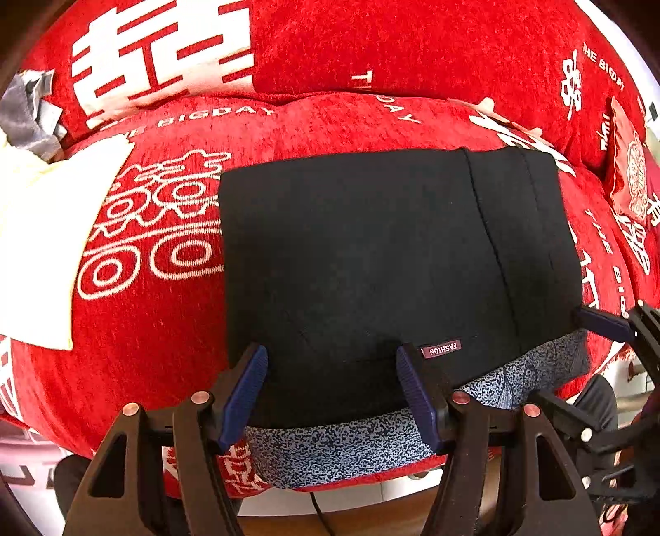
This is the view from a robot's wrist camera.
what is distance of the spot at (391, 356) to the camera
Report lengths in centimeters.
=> 11.6 centimeters
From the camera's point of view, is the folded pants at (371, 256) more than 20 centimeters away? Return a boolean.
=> false
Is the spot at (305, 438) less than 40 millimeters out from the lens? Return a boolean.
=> false
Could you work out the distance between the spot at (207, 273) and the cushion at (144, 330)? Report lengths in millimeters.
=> 69 millimeters
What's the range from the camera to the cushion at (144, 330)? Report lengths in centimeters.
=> 15.4 centimeters
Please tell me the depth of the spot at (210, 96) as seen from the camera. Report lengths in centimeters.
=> 32.0 centimeters
